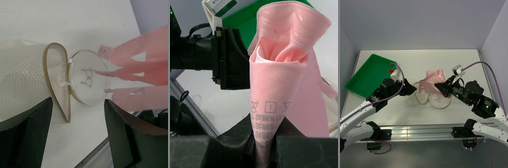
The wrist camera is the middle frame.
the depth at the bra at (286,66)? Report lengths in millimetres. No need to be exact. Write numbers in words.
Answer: seventy-eight millimetres
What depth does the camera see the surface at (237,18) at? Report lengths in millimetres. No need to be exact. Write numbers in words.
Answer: seven hundred eighty-two millimetres
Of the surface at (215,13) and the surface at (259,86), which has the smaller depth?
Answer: the surface at (259,86)
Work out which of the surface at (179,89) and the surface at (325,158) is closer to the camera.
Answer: the surface at (325,158)
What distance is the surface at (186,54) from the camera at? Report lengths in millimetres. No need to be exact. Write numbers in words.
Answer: three hundred two millimetres
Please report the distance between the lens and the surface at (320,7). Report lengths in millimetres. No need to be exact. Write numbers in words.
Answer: six hundred sixty-one millimetres
